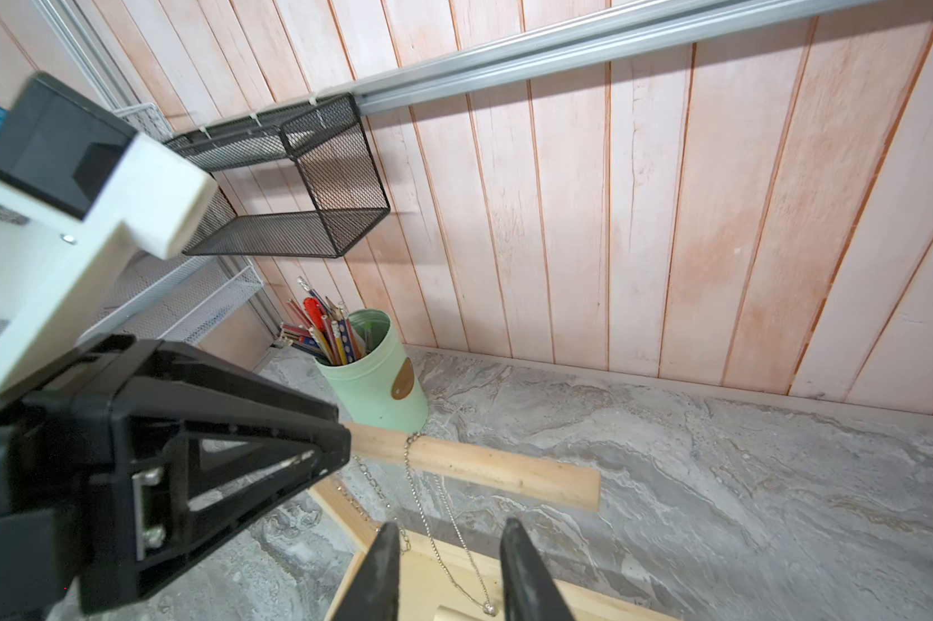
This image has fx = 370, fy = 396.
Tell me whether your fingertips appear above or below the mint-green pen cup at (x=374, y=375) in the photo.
In the photo, the fingertips are below the mint-green pen cup at (x=374, y=375).
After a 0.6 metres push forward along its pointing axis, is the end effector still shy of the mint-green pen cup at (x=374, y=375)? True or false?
False
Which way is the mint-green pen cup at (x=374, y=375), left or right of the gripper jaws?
Horizontally, the mint-green pen cup at (x=374, y=375) is offset from the gripper to the left.
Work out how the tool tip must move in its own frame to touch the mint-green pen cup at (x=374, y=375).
The hand-frame displacement from the fingertips to the mint-green pen cup at (x=374, y=375) is 0.099 metres to the left, 0.160 metres down and 0.317 metres forward.
